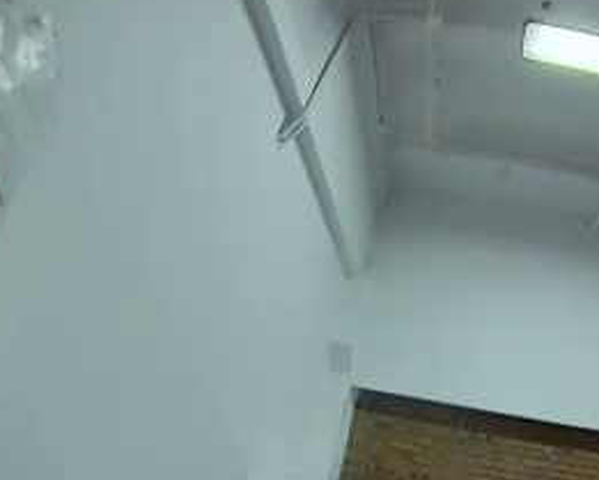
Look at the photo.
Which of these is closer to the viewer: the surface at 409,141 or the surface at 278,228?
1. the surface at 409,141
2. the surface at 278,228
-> 2. the surface at 278,228
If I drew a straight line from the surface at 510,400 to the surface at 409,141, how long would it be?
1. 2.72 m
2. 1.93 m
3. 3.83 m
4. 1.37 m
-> 2. 1.93 m
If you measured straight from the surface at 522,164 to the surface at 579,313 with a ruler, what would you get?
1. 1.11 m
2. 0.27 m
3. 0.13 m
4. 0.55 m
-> 1. 1.11 m
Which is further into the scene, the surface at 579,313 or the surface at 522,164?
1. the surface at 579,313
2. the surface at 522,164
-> 2. the surface at 522,164
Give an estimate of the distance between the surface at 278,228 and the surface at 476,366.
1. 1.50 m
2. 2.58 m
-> 1. 1.50 m
